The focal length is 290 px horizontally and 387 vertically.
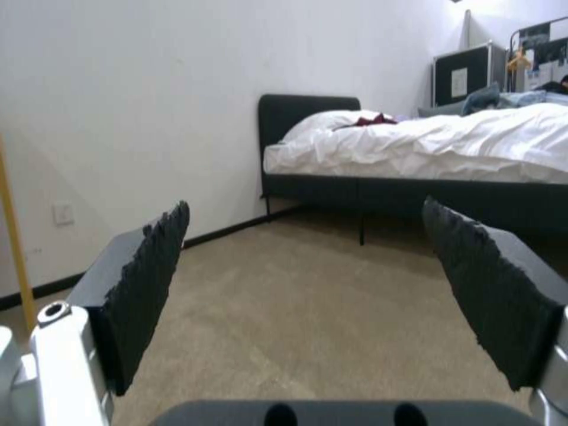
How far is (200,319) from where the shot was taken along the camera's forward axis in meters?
1.220

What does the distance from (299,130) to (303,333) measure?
159.3 cm

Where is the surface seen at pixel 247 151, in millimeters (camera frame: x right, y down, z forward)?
(-311, -366, 2357)

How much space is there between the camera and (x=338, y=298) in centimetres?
125.4

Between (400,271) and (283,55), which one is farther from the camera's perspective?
(283,55)

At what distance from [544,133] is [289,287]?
3.734 ft

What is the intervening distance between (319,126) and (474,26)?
13.663 feet

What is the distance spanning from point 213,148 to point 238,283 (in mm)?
973

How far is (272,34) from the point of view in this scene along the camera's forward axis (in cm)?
246.1

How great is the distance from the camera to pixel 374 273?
1439 millimetres

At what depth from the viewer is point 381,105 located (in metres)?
3.547

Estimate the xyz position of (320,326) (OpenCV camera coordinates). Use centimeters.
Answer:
(13.0, 32.6, 108.9)

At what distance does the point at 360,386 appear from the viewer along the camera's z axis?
2.657ft

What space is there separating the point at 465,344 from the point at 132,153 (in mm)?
1877

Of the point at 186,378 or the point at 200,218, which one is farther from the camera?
the point at 200,218

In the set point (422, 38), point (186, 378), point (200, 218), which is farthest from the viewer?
point (422, 38)

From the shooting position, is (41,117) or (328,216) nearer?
(41,117)

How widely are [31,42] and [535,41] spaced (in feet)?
17.463

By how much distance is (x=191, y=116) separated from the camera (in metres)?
2.045

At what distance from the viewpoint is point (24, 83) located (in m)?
1.471

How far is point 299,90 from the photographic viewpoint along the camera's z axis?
2.684m

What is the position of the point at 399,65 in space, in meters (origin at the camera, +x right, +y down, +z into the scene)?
(1.482, -1.424, 3.768)

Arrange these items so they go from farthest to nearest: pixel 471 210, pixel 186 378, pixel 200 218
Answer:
pixel 200 218 → pixel 471 210 → pixel 186 378
